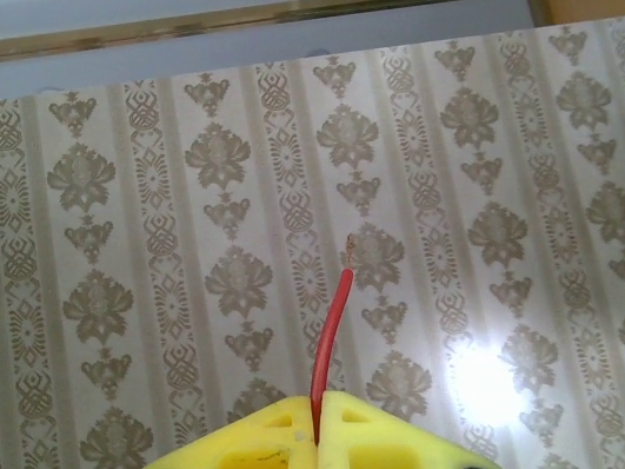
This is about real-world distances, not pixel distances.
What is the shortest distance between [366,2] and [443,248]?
1.839m

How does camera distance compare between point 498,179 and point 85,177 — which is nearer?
point 85,177

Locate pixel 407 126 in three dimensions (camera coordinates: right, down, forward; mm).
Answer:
(105, -118, 510)

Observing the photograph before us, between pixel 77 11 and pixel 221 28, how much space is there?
575 millimetres

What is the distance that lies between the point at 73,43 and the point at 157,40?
341 millimetres

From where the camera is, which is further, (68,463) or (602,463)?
(602,463)

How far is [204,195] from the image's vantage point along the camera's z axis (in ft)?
1.569

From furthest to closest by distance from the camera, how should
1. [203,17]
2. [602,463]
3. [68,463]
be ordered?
[203,17], [602,463], [68,463]

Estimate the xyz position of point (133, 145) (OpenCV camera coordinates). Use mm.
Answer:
(-187, -93, 481)

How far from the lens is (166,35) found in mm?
1977

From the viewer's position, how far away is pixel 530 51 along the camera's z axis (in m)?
0.538

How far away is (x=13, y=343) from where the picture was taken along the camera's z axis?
437 mm

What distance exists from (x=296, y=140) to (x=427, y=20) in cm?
186.6

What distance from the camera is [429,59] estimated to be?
0.526 metres

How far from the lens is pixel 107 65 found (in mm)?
1951

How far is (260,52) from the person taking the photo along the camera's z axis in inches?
78.76

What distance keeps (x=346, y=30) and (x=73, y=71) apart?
46.54 inches

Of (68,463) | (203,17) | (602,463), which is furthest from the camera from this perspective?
(203,17)

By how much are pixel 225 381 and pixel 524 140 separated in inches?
16.38

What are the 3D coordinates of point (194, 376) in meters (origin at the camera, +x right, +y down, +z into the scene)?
(-0.116, 0.140, 0.446)

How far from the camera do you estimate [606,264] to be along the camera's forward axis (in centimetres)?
50.1

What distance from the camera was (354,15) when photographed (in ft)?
6.719

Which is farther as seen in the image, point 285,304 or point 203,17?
point 203,17
